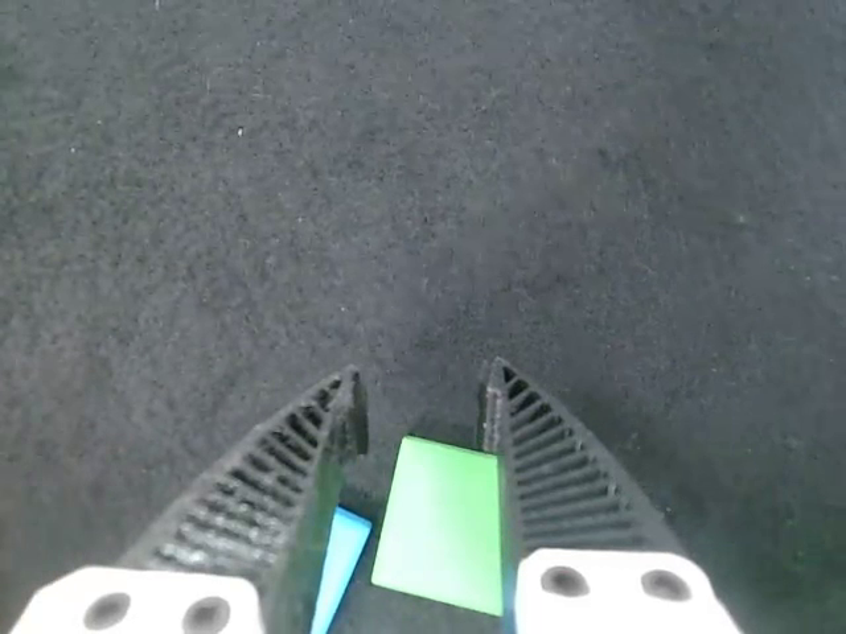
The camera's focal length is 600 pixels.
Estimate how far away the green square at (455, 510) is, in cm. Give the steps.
Actual size ≈ 3.5 cm
Endpoints: (434, 600), (469, 451)
Size in pixels = √((469 - 434)² + (600 - 451)²) = 153 px
Depth = focal length · actual size / size in pixels = 600 · 3.5 / 153 = 13.7 cm
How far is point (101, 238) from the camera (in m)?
0.169
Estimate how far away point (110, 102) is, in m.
0.175
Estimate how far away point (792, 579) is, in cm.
14.3
